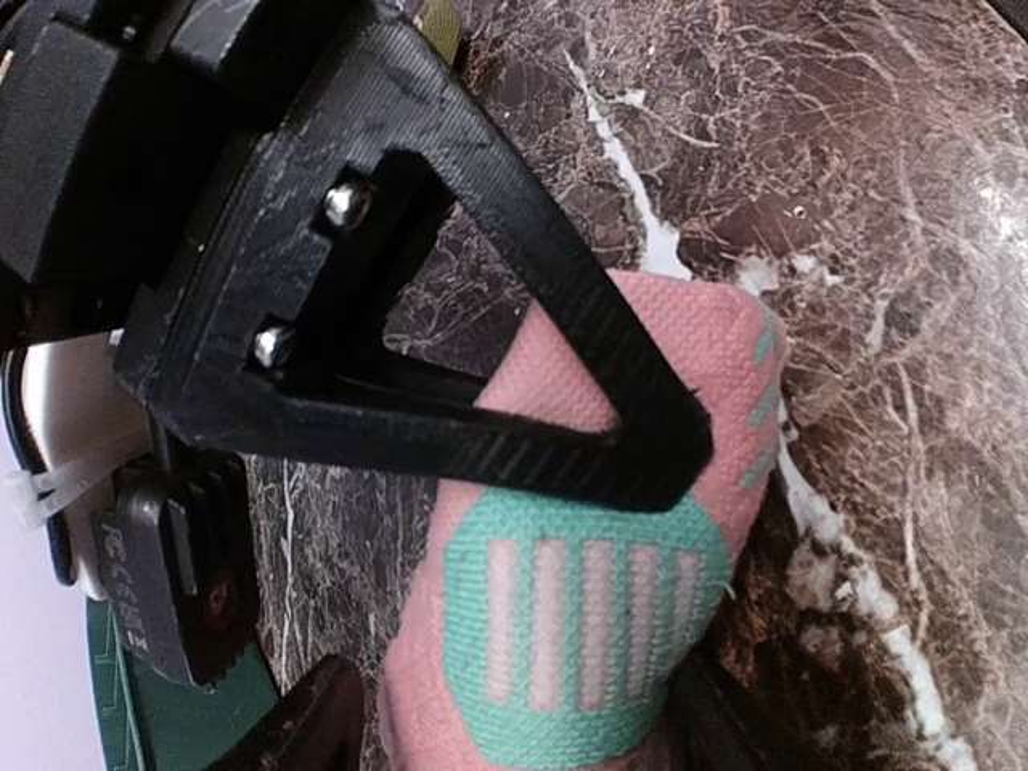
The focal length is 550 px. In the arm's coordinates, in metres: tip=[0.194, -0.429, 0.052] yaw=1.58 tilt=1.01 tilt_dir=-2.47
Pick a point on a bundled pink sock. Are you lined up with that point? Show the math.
Bundled pink sock: at (554, 614)
Where the gripper would land if it went straight down: (513, 680)
Offset right in the image ≈ 0.019 m
Offset up in the image ≈ 0.015 m
Image right, in the arm's axes = (cos(yaw), sin(yaw)) = (cos(1.58), sin(1.58)) = (-0.009, 1.000)
Image up, in the arm's axes = (-sin(yaw), cos(yaw)) = (-1.000, -0.009)
Move = offset right * image right + offset up * image up = 0.019 * (-0.009, 1.000) + 0.015 * (-1.000, -0.009) = (-0.015, 0.019) m
Goal = tip + move = (0.194, -0.429) + (-0.015, 0.019) = (0.179, -0.410) m
Distance to move = sqrt((-0.015)^2 + 0.019^2) = 0.024 m
Lined up (within 0.02 m)? 0.024 >= 0.02, so no
